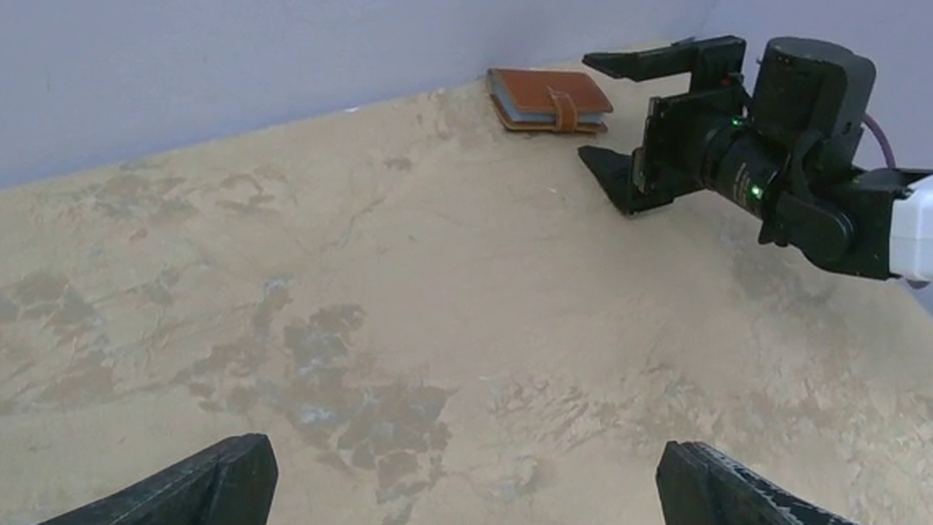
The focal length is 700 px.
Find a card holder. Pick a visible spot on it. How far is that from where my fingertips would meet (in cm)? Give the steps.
Where the fingertips would meet: pixel (465, 456), depth ~ 14.8 cm
Card holder: pixel (545, 100), depth ~ 63.9 cm
Ahead = object depth - fingertip depth = 63.9 - 14.8 = 49.1 cm
Right of the fingertips ~ 4.8 cm
Down from the fingertips ~ -24.6 cm
Straight-line distance = sqrt(ahead**2 + right**2 + down**2) = sqrt(49.1**2 + 4.8**2 + (-24.6)**2) = 55.1 cm
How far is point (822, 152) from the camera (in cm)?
45.6
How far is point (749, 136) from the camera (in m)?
0.498
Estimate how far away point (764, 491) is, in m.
0.112
